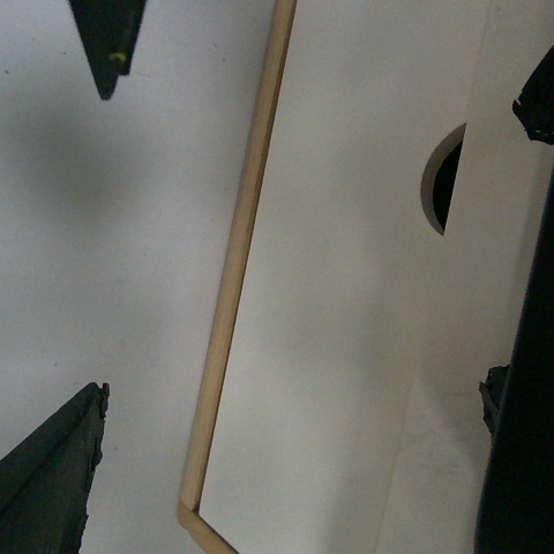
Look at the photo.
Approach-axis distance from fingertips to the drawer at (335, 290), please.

7.3cm.

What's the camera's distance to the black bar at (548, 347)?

6.2cm.

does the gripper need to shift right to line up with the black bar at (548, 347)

Yes.

